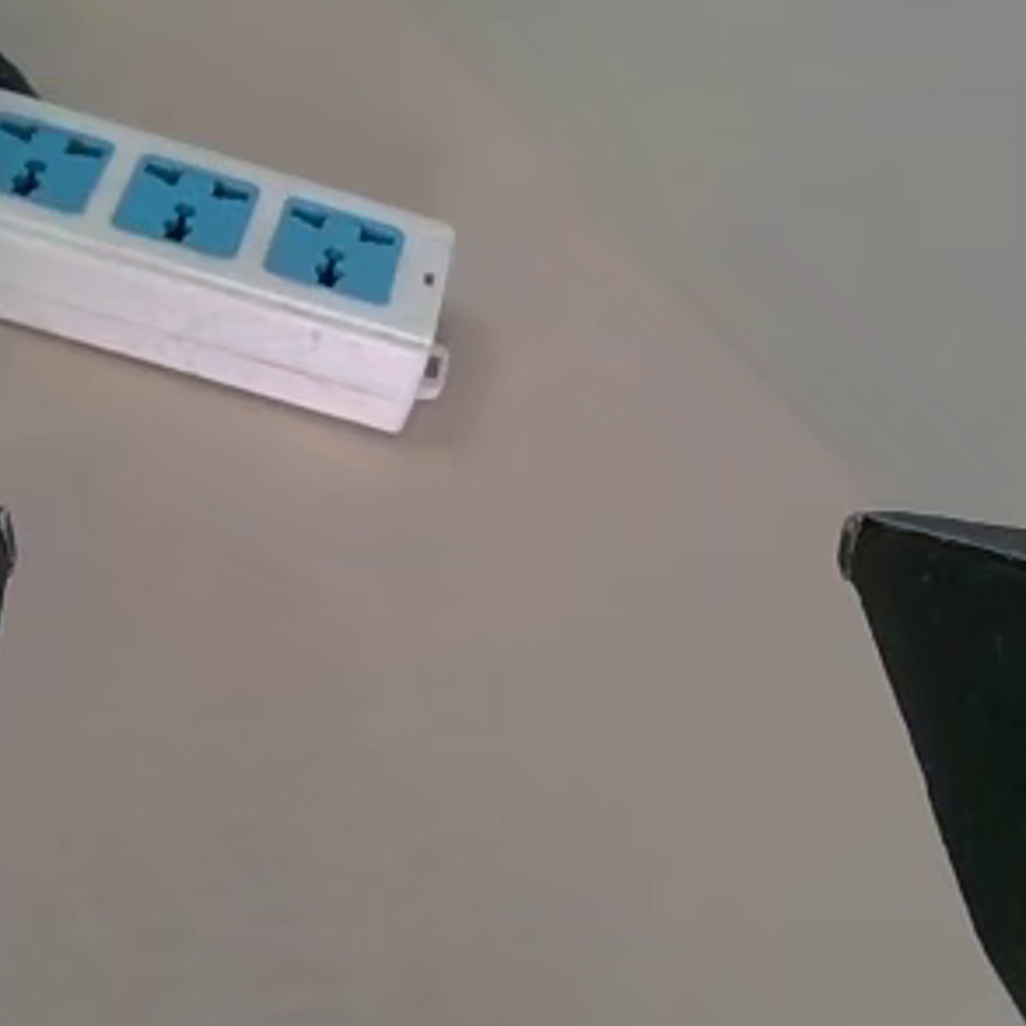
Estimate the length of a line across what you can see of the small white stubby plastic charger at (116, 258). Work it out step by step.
True size ≈ 6.1 cm
Edge pixels: (91, 346), (153, 134)
Apparent size = √((153 - 91)² + (346 - 134)²) = 221 px
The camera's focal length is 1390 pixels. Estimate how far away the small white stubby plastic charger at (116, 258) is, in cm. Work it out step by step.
Distance from the camera = focal length × true size / apparent size = 1390 × 6.1 / 221 = 38.4 cm
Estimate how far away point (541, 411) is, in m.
0.413
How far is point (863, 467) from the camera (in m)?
0.431
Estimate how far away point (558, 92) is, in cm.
53.2
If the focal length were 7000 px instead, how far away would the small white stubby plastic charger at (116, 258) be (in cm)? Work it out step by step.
Distance from the camera = focal length × true size / apparent size = 7000 × 6.1 / 221 = 193.2 cm
